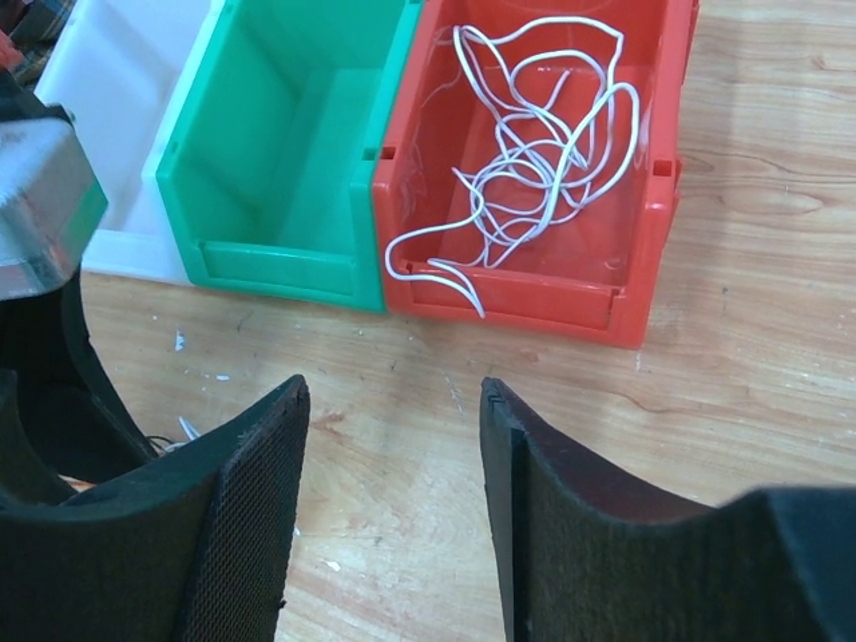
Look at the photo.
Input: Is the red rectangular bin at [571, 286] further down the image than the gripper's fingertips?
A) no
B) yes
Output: A
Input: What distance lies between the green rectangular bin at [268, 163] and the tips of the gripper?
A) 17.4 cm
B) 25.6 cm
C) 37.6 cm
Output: B
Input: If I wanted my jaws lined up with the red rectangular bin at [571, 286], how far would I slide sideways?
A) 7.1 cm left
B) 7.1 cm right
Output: B
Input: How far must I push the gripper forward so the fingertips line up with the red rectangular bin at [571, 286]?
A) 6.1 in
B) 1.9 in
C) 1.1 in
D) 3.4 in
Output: D
